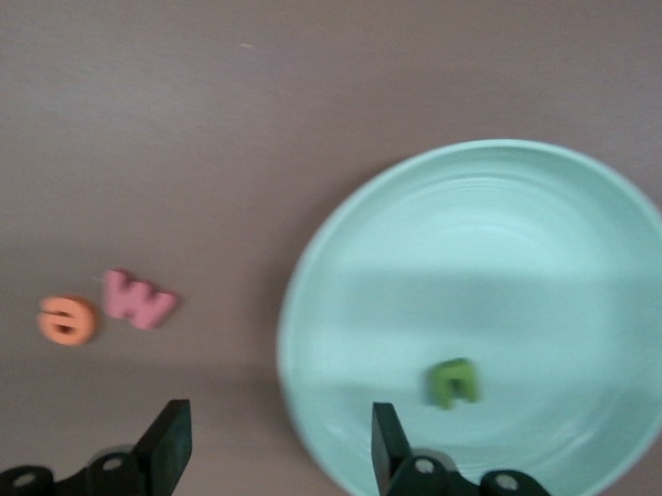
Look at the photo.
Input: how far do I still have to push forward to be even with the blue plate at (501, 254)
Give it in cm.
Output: 6.1 cm.
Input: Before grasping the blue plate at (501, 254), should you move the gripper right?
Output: Yes.
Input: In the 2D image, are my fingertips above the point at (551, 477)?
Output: Yes.
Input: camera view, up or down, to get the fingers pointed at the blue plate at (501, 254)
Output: Up.
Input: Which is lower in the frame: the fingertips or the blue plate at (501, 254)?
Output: The fingertips.
